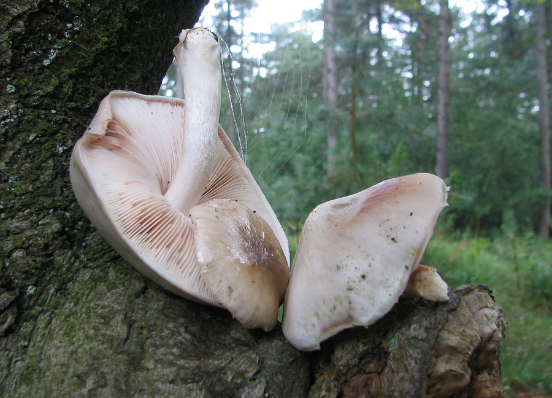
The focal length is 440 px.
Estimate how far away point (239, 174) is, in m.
0.233
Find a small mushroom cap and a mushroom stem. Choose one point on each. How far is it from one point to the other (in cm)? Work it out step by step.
Small mushroom cap: at (359, 257), depth: about 16.3 cm
Mushroom stem: at (197, 115), depth: about 18.9 cm
Offset across the image: about 8.7 cm
Depth offset = 18.9 - 16.3 = 2.6 cm
Distance = sqrt(offset across the image^2 + depth offset^2) = sqrt(8.7^2 + 2.6^2) = 9.1 cm
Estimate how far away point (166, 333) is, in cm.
16.5
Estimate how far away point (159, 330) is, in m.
0.165
